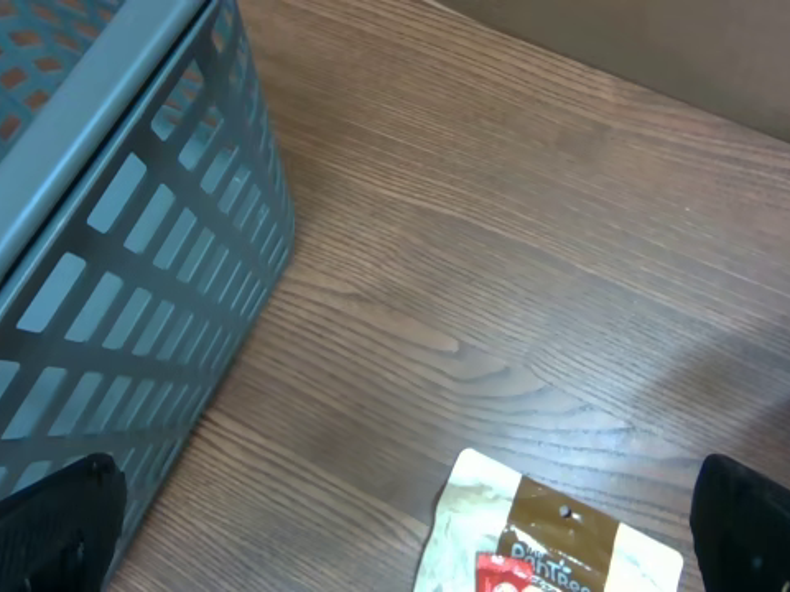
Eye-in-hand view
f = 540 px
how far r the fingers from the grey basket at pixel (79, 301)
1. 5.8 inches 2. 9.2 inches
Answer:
1.
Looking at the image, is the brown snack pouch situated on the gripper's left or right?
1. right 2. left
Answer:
1.
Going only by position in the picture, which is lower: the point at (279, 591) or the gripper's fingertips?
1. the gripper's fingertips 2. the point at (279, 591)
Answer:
2.
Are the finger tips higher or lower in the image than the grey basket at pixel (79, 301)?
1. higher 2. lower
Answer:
2.
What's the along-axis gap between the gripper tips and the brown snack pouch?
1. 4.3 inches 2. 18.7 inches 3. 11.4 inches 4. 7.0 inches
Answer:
4.
